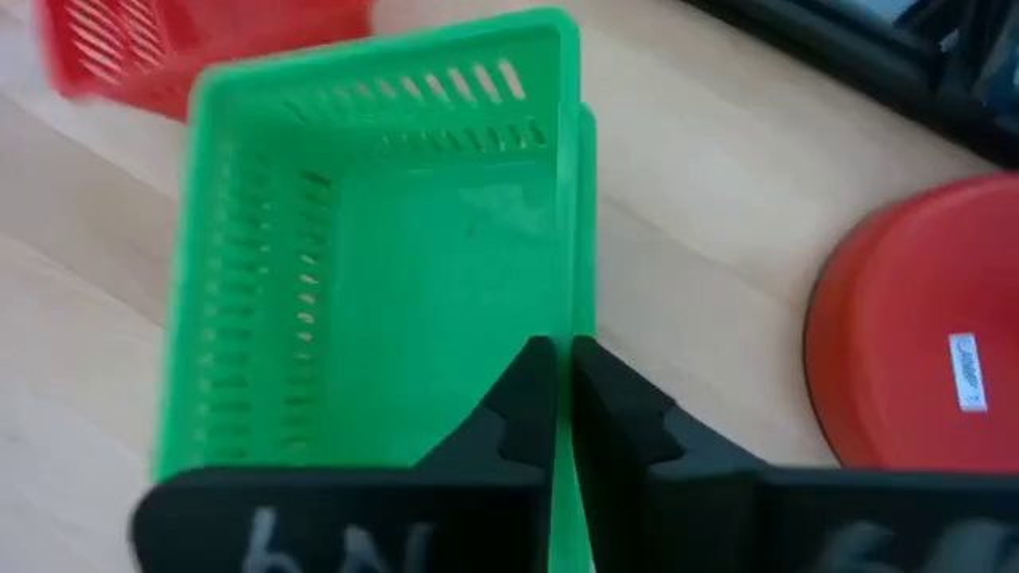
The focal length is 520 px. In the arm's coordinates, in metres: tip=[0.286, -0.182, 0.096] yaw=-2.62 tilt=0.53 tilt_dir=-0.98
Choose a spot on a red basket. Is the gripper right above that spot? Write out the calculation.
Red basket: pixel (129, 48)
Spot straight below the gripper: (545, 374)
Error right in the picture ~ -0.165 m
Error up in the picture ~ 0.127 m
Picture right, in the arm's axes = (cos(yaw), sin(yaw)) = (cos(-2.62), sin(-2.62)) = (-0.867, -0.498)
Picture up, in the arm's axes = (-sin(yaw), cos(yaw)) = (0.498, -0.867)
Move = error right * picture right + error up * picture up = -0.165 * (-0.867, -0.498) + 0.127 * (0.498, -0.867) = (0.206, -0.028) m
Goal = tip + move = (0.286, -0.182) + (0.206, -0.028) = (0.492, -0.210) m
Length of the move = sqrt(0.206**2 + (-0.028)**2) = 0.208 m
Lined up (within 0.02 m)? 0.208 >= 0.02, so no
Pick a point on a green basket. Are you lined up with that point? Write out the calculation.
Green basket: pixel (387, 236)
Spot straight below the gripper: (545, 374)
Error right in the picture ~ -0.055 m
Error up in the picture ~ 0.047 m
Picture right, in the arm's axes = (cos(yaw), sin(yaw)) = (cos(-2.62), sin(-2.62)) = (-0.867, -0.498)
Picture up, in the arm's axes = (-sin(yaw), cos(yaw)) = (0.498, -0.867)
Move = error right * picture right + error up * picture up = -0.055 * (-0.867, -0.498) + 0.047 * (0.498, -0.867) = (0.071, -0.013) m
Goal = tip + move = (0.286, -0.182) + (0.071, -0.013) = (0.357, -0.195) m
Length of the move = sqrt(0.071**2 + (-0.013)**2) = 0.072 m
Lined up (within 0.02 m)? 0.072 >= 0.02, so no
